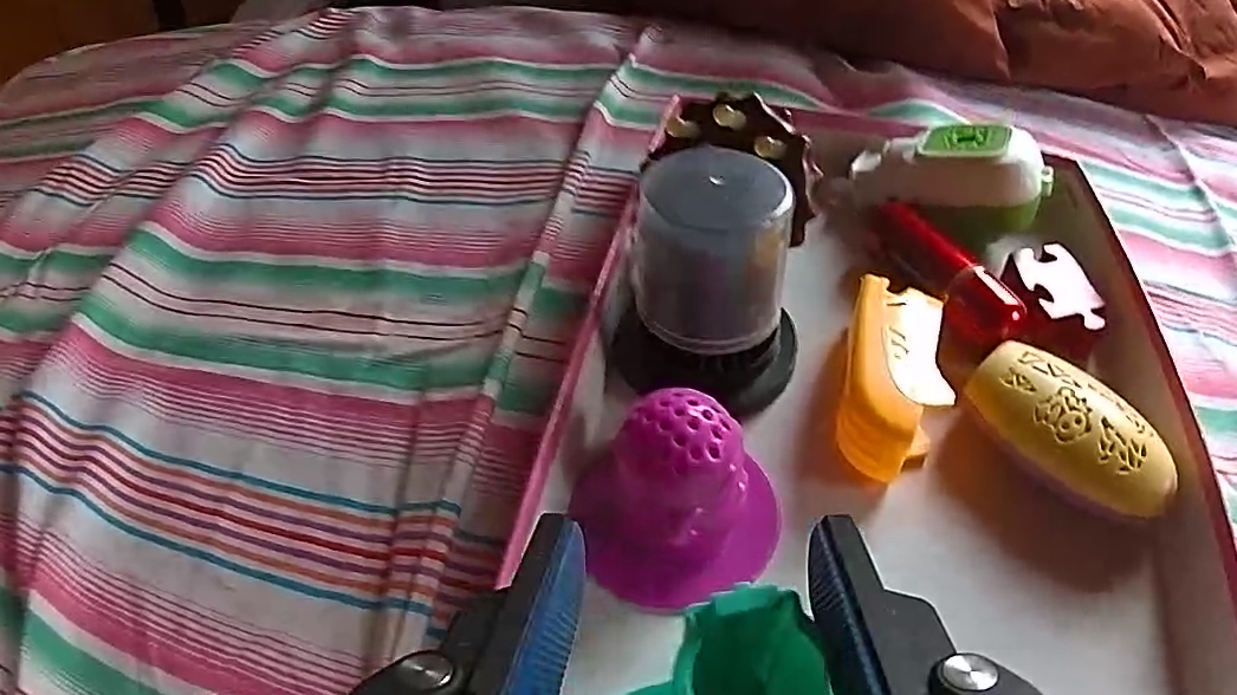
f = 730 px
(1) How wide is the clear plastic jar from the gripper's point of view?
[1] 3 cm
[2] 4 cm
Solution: [2] 4 cm
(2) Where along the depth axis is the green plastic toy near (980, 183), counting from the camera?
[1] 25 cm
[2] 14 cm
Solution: [1] 25 cm
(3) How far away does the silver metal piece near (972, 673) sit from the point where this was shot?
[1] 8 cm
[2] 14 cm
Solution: [1] 8 cm
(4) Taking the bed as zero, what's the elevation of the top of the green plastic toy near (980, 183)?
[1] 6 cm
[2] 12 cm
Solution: [1] 6 cm
